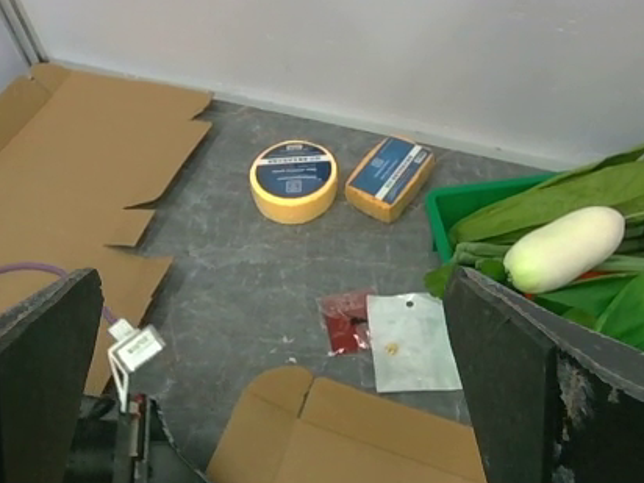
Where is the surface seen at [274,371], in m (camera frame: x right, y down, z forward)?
(-0.049, 0.131, 0.627)

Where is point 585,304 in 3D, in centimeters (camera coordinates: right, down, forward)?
(23.5, 5.5, 56.7)

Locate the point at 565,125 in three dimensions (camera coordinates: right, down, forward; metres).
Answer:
(0.297, -0.143, 0.762)

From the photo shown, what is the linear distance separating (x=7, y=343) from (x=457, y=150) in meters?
0.763

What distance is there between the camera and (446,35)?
0.724 metres

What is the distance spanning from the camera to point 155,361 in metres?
0.650

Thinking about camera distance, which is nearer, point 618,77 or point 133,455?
point 133,455

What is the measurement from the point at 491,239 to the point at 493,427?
0.562m

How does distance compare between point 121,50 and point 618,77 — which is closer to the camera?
point 618,77

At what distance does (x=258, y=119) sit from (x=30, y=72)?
39.7 cm

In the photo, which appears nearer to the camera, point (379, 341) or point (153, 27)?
point (379, 341)

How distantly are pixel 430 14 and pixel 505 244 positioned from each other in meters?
0.281

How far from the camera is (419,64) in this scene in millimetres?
770

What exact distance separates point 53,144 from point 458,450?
26.92 inches

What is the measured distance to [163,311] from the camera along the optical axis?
27.06 inches

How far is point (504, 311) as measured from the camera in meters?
0.117

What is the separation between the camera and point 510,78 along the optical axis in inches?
29.14

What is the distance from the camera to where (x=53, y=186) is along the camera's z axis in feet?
2.682

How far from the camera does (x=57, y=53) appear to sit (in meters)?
1.013

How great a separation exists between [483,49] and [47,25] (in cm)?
70.3

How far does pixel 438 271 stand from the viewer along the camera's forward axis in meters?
0.573

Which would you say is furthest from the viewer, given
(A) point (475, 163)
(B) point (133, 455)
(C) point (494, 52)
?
(A) point (475, 163)

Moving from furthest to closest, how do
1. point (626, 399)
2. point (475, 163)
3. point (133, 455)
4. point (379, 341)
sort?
point (475, 163) > point (379, 341) > point (133, 455) > point (626, 399)
